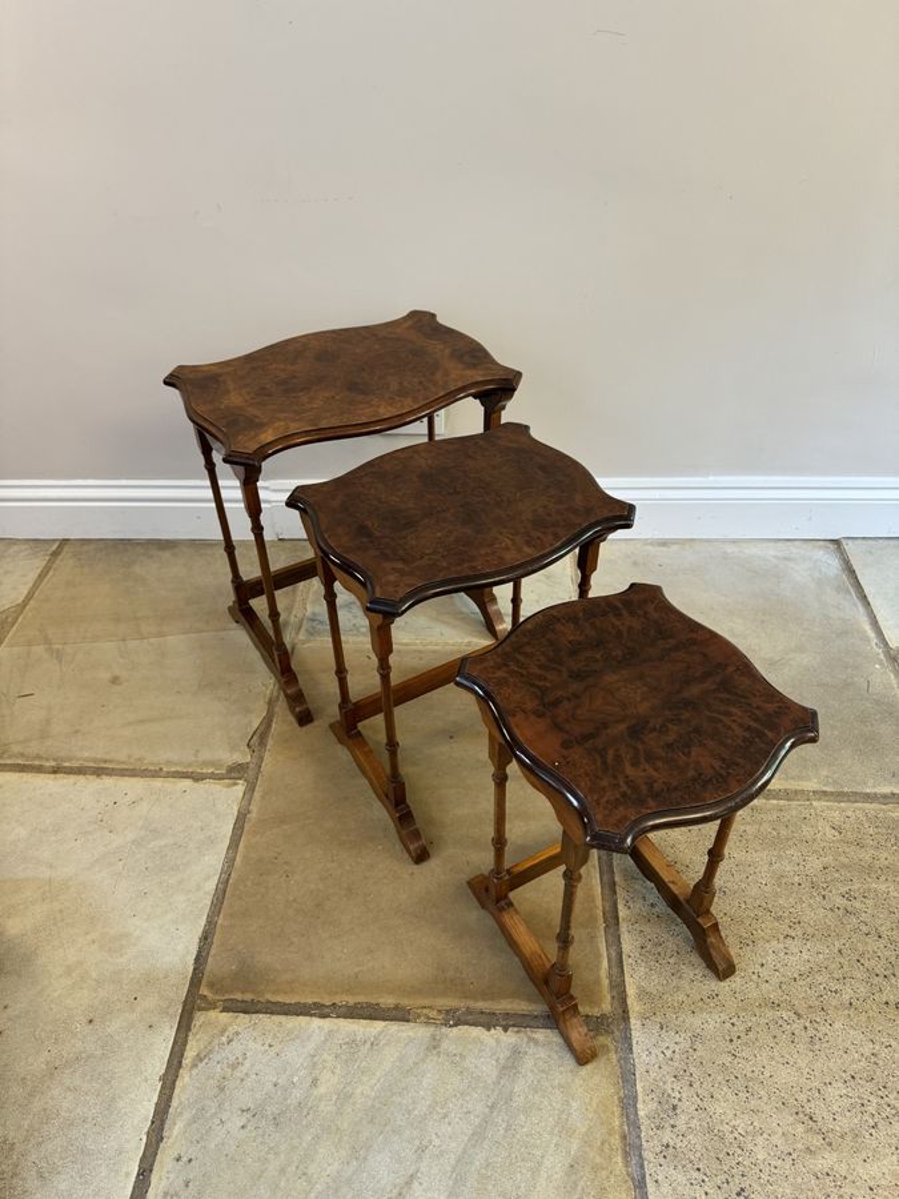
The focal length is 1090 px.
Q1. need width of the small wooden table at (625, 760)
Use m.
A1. 0.35

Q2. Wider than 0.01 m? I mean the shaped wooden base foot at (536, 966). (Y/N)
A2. Y

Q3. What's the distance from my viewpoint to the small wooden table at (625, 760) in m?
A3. 1.12

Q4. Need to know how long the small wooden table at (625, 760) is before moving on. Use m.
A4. 0.50

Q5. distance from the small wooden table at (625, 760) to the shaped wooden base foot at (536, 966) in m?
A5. 0.36

